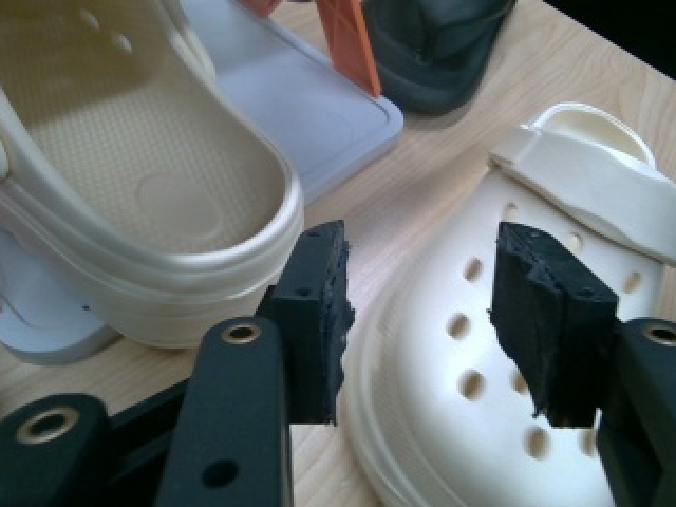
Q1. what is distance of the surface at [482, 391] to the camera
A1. Seen from the camera, the surface at [482, 391] lies at a depth of 14.7 centimeters.

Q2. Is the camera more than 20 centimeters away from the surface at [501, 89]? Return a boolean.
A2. True

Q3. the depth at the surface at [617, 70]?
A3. Seen from the camera, the surface at [617, 70] lies at a depth of 41.8 centimeters.

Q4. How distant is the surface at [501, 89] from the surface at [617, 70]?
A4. The direct distance between the surface at [617, 70] and the surface at [501, 89] works out to 15.6 centimeters.

